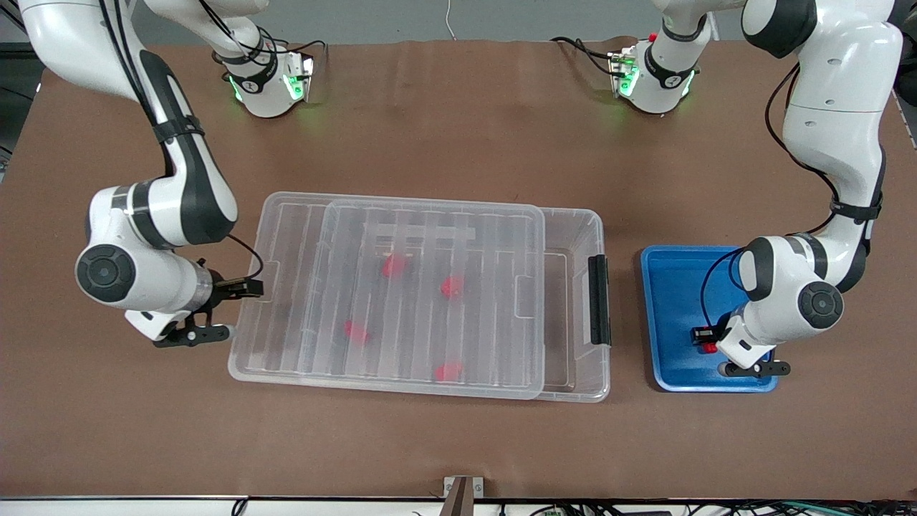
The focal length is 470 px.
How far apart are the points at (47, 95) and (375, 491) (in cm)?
142.1
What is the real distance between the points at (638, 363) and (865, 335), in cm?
51.2
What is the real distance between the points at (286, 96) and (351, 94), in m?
0.173
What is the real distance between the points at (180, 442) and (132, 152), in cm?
78.3
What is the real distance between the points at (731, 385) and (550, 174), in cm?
63.6
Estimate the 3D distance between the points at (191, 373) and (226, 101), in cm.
74.3
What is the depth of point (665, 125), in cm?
127.4
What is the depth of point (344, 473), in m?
0.984
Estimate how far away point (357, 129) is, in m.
1.288
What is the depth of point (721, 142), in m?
1.251
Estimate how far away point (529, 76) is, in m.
1.329
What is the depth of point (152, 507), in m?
0.973
